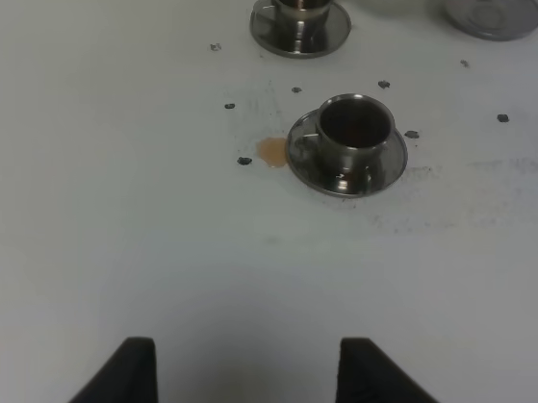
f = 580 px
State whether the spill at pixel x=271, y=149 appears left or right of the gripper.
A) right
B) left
A)

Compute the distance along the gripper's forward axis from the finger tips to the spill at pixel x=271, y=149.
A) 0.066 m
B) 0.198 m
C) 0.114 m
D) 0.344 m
D)

